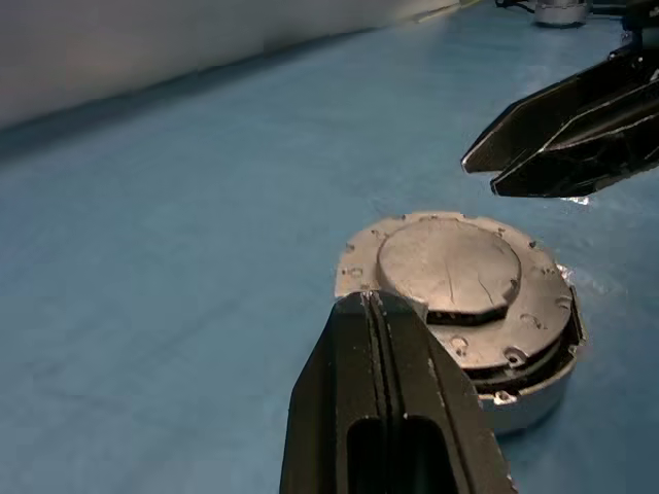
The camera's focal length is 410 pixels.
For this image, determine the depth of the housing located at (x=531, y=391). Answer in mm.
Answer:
About 126 millimetres.
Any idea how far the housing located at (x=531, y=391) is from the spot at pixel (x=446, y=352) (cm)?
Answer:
That's roughly 7.1 centimetres.
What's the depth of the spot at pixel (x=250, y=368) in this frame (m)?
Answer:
It's about 0.188 metres away.
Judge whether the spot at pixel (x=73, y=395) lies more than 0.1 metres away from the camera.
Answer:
Yes.
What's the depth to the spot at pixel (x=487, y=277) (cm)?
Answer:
14.8 centimetres or so.
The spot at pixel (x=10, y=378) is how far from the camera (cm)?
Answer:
Estimated at 19.2 centimetres.
